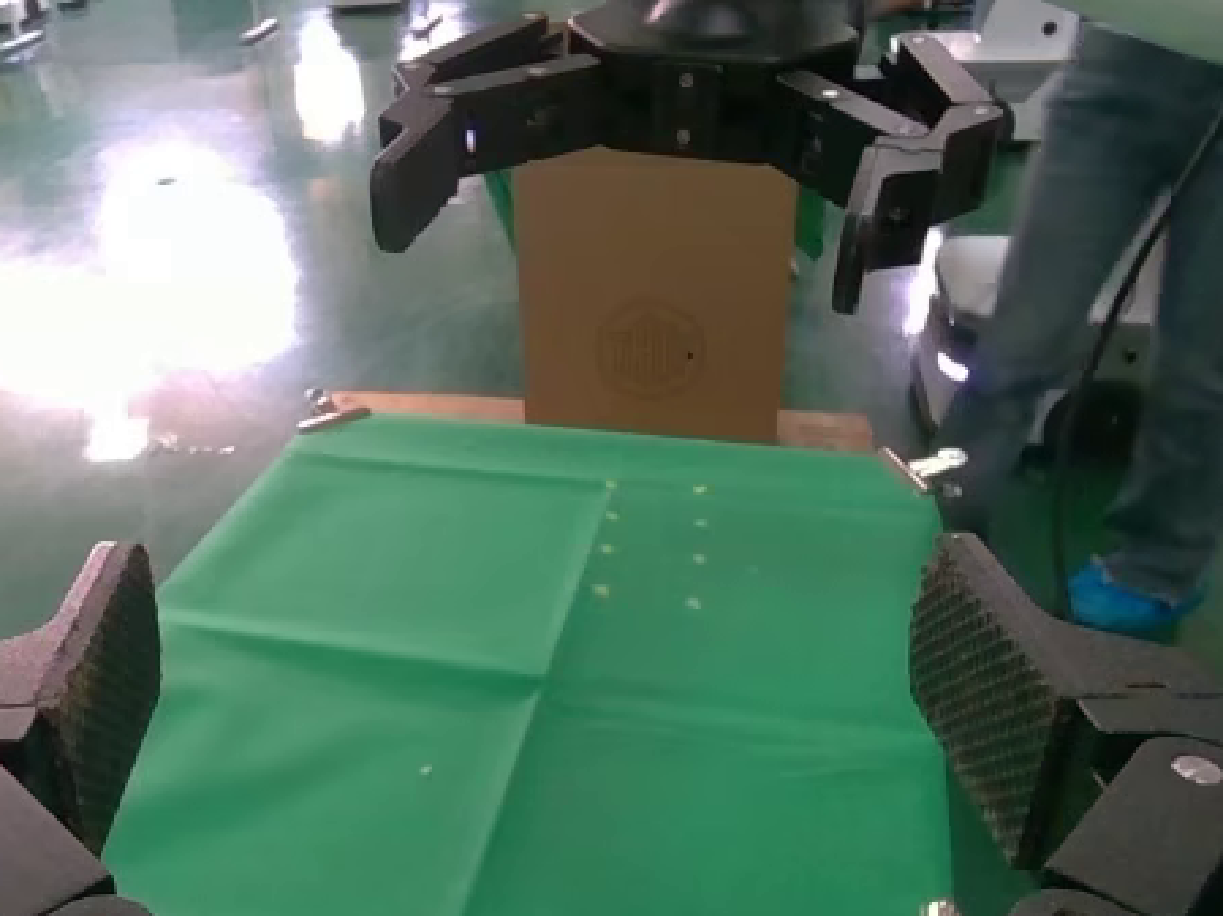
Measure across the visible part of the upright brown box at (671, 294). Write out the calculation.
True span ≈ 37.7 cm
Edge pixels: (517, 284), (788, 303)
Span in pixels = sqrt((788 - 517)^2 + (303 - 284)^2) = 272 px
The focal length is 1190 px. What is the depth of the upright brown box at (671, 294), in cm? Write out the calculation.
Depth = focal length * true span / span in pixels = 1190 * 37.7 / 272 = 164.9 cm
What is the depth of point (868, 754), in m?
0.76
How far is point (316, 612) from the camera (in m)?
0.89
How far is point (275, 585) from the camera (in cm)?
91.7
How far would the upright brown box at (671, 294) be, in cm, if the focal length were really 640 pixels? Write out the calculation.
Depth = focal length * true span / span in pixels = 640 * 37.7 / 272 = 88.7 cm
